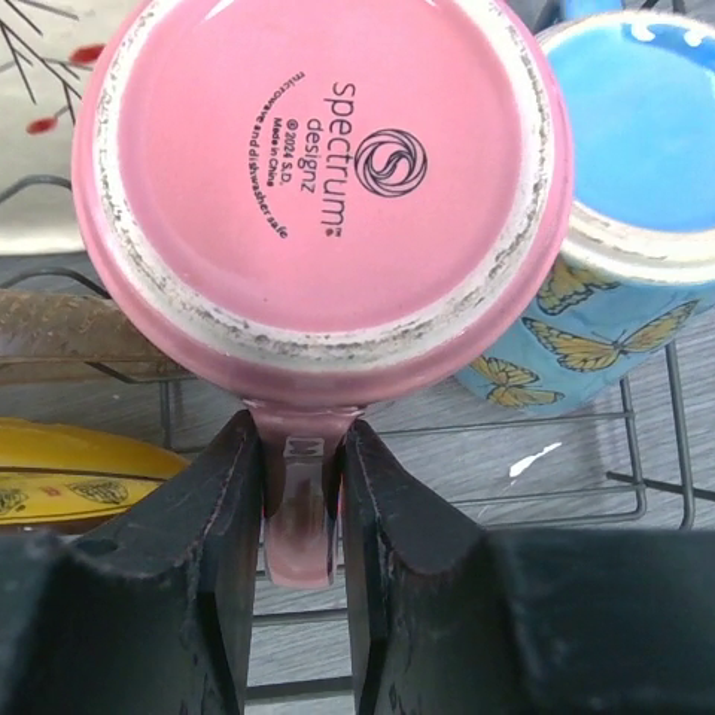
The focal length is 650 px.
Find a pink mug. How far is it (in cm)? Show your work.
Position in the image: (325, 155)
Edges: (112, 294), (534, 294)
Span in the image = 534 - 112 = 422 px
Physical span: about 6.8 cm
Distance = focal length * physical span / span in the image = 650 * 6.8 / 422 = 10.5 cm
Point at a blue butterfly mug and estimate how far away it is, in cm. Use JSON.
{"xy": [693, 130], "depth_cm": 15.7}
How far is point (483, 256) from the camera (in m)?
0.102
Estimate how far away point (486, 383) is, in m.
0.235
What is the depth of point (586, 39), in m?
0.163
